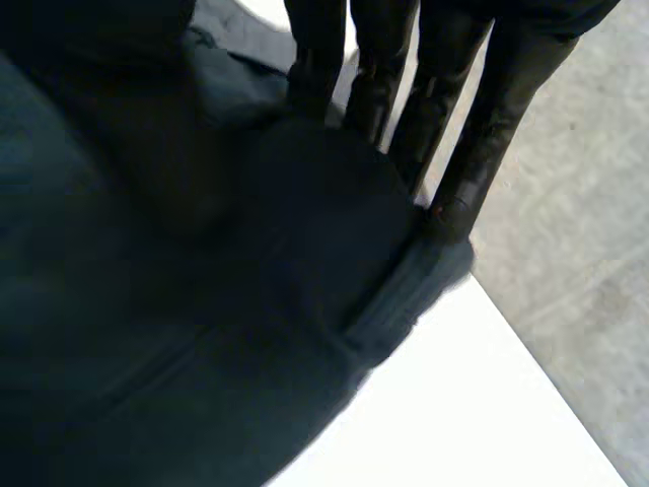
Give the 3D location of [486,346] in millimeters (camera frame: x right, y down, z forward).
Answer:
(159, 102, 384)

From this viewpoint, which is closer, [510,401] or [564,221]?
[510,401]

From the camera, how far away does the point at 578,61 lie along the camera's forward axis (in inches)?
19.83

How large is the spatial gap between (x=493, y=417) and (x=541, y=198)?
0.322 metres

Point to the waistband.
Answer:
(406, 295)

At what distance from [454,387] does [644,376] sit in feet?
0.893

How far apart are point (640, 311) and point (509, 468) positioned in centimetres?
27.9

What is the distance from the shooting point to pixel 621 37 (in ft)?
1.564

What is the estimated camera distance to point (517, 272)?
509mm

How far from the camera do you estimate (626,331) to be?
42.5 cm

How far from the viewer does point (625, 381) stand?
417 mm

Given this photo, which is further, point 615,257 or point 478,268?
point 478,268

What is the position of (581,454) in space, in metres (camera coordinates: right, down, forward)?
(0.242, 0.198, 0.367)

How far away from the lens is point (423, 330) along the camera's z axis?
0.309 m

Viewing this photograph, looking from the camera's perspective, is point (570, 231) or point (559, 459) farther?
point (570, 231)

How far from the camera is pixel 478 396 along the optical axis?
297mm

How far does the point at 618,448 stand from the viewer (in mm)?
411
